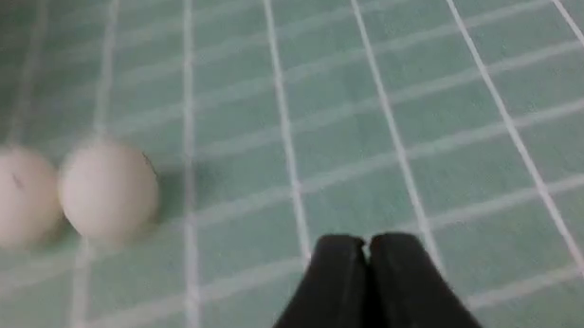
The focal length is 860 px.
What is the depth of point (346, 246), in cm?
11.0
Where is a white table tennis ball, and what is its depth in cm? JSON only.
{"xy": [12, 204], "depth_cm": 36.0}
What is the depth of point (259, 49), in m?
0.45
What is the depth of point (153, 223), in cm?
37.3
